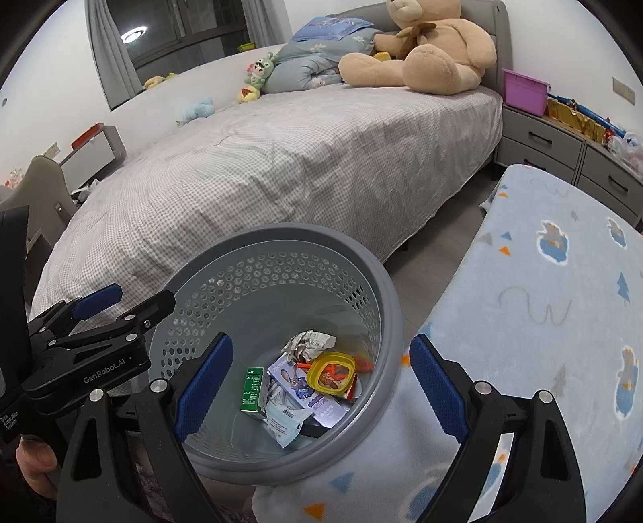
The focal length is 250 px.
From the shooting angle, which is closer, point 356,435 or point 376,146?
point 356,435

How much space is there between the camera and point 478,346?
0.538 feet

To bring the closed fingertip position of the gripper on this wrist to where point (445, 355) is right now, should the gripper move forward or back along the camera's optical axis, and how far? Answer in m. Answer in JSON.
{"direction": "forward", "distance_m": 0.038}

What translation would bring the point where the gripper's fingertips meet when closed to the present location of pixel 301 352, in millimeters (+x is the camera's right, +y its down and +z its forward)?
(-35, 96, 249)

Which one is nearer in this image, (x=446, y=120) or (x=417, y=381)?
(x=417, y=381)

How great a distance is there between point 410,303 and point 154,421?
2.357 feet

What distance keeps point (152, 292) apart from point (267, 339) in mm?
202

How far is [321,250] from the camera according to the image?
0.881 ft

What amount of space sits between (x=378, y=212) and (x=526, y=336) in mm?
442

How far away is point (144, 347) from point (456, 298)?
0.236m

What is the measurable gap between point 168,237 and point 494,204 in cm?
46.8

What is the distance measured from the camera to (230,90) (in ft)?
4.267

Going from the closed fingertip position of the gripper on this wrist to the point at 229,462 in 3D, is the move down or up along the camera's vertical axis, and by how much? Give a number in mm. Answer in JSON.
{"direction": "down", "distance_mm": 90}

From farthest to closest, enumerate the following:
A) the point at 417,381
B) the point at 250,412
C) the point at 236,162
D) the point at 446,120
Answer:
the point at 446,120 → the point at 236,162 → the point at 250,412 → the point at 417,381

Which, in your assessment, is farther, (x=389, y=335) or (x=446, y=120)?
(x=446, y=120)

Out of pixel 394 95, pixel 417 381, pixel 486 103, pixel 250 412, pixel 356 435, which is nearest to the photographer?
pixel 356 435

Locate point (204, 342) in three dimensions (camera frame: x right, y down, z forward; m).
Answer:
(-0.159, 0.099, 0.297)

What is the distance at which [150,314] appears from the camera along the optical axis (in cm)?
12.9

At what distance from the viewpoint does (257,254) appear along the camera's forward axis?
0.992 ft

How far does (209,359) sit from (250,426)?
32.2 centimetres

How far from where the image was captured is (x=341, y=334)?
35.2 centimetres

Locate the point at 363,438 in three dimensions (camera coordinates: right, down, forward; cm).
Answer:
(2.8, 11.6, 13.9)

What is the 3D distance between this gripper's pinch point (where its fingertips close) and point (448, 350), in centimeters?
11.0

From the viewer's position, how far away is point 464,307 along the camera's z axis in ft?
0.624

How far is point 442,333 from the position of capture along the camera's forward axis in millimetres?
180

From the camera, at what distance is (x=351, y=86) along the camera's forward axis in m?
0.888

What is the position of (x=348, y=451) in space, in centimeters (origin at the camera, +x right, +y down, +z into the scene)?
(1.7, 11.6, 12.7)
